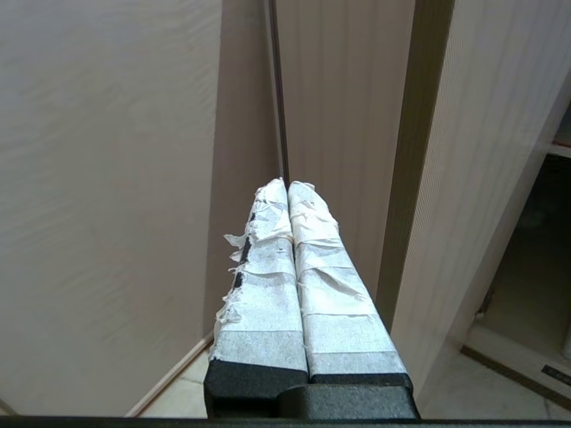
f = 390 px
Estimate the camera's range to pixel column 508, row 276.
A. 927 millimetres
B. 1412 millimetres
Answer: A
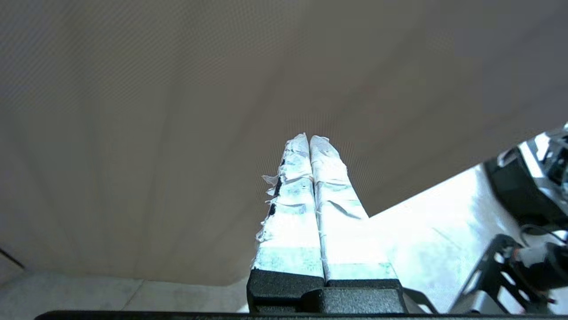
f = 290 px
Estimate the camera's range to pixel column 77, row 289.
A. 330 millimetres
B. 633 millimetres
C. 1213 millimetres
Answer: B
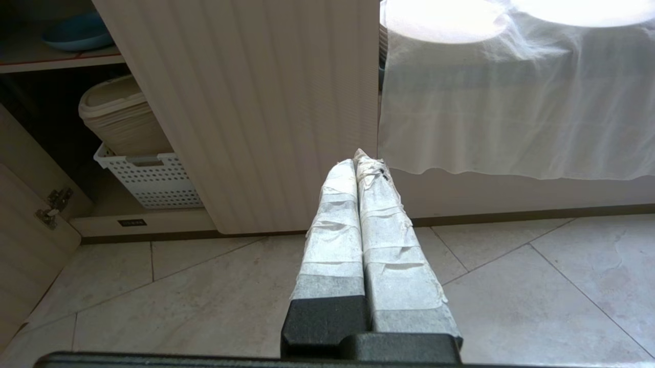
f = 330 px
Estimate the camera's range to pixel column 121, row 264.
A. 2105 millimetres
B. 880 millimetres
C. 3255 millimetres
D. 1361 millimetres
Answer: B
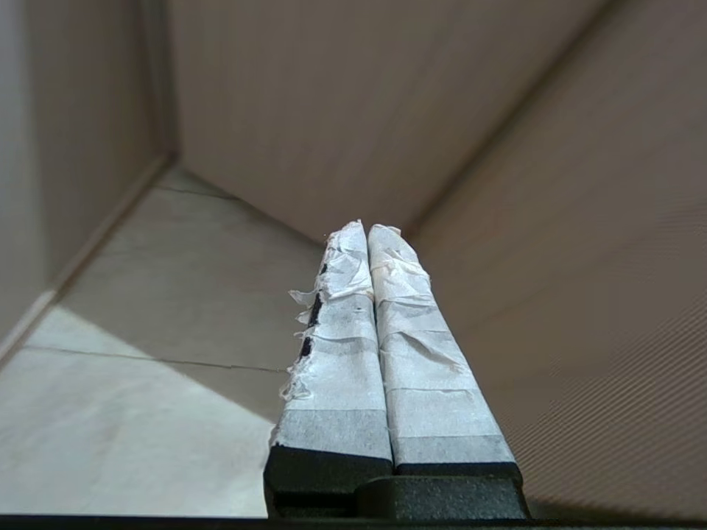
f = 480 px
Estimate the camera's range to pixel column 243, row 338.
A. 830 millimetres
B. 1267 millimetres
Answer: A
